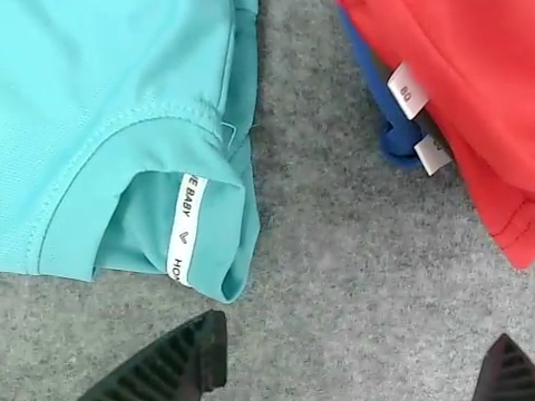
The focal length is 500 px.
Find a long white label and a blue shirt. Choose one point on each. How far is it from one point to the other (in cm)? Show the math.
Long white label: pixel (181, 230), depth ≈ 19.7 cm
Blue shirt: pixel (391, 138), depth ≈ 20.0 cm
Gap across the image ≈ 9.1 cm
Depth gap = 20.0 − 19.7 = 0.3 cm
Total distance = √(gap across the image² + depth gap²) = √(9.1² + 0.3²) = 9.1 cm
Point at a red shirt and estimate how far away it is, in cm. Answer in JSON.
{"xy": [496, 78], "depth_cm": 15.4}
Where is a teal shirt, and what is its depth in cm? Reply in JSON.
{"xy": [29, 109], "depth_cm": 19.9}
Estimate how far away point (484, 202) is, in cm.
17.8
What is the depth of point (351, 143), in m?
0.220
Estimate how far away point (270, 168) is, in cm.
21.8
